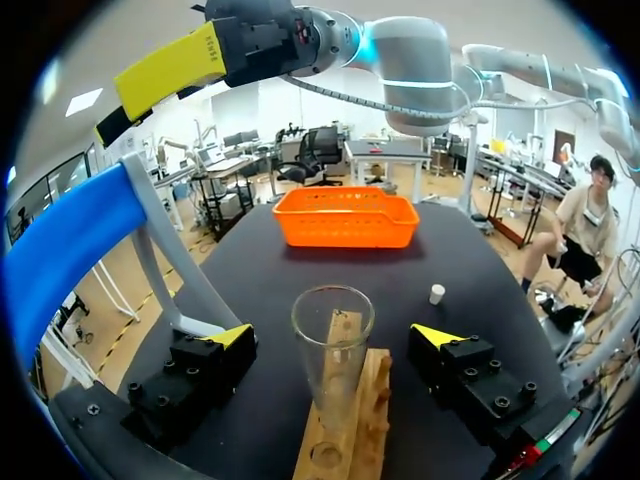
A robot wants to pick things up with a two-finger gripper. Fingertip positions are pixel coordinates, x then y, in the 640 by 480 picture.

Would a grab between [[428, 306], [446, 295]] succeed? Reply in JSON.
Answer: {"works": true}

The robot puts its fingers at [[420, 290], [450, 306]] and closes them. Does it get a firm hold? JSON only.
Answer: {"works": true}

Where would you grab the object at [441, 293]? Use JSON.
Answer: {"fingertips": [[423, 294], [447, 302]]}

